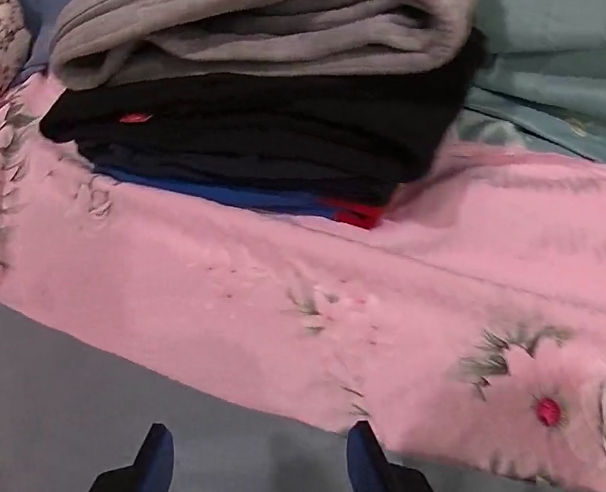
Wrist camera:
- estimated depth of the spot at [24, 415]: 18.2 cm
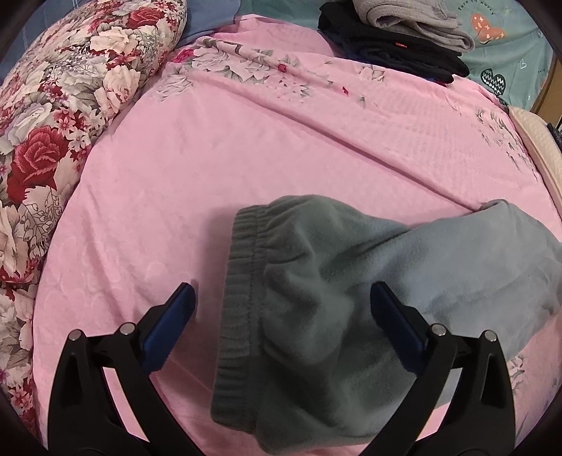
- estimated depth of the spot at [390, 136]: 18.9 cm
